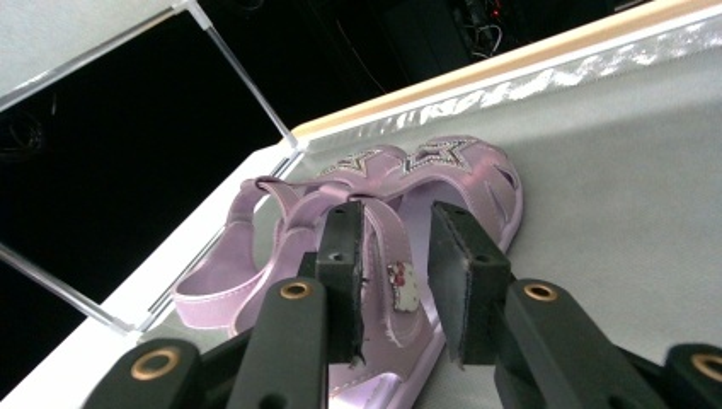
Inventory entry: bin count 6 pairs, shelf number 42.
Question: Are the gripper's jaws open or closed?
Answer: The gripper's jaws are open.

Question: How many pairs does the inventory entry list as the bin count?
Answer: The entry lists a bin count of 6 pairs.

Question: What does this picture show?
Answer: A black two-fingered gripper is reaching toward a pair of light purple children's sandals with star decorations, which sit on a grey surface.

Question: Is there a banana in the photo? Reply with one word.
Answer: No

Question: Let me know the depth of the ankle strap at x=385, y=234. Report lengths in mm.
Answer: 103 millimetres.

